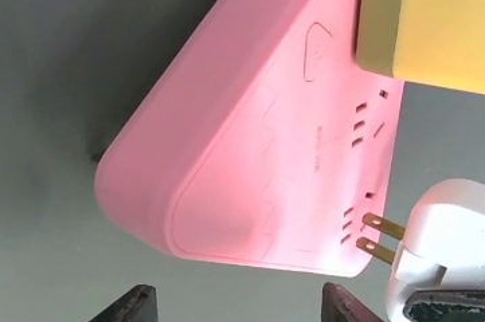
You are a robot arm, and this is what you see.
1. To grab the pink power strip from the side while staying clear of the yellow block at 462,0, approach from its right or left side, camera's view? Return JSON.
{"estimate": "left"}
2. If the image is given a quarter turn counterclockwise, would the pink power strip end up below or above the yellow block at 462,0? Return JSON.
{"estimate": "below"}
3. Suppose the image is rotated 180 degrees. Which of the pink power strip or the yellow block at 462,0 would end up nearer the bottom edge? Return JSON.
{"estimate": "the yellow block"}
